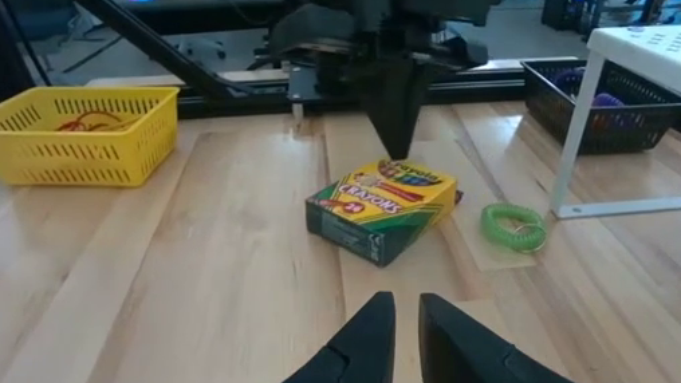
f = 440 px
Operator: Is the gripper located right or left of the yellow basket at pixel <34, 156> in the camera view?
[1] left [2] right
Robot: [2] right
Operator: Which direction, right or left, would a robot push the yellow basket at pixel <34, 156> to get it to the box at pixel <392, 198>?
[1] right [2] left
Robot: [1] right
